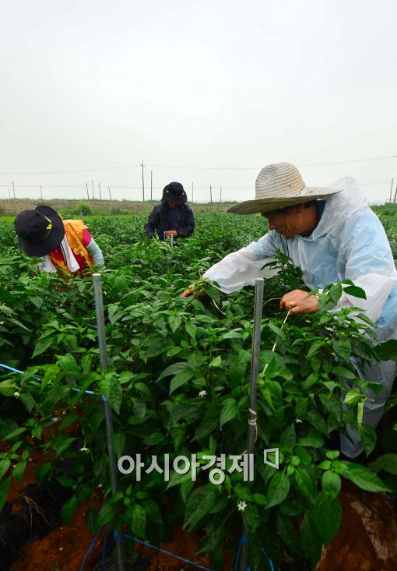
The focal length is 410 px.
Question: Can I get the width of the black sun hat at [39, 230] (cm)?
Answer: 27

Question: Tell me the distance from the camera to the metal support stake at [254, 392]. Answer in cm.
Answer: 95

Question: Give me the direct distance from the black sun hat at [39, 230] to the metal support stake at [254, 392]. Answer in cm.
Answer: 157

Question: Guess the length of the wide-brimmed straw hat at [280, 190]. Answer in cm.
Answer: 46

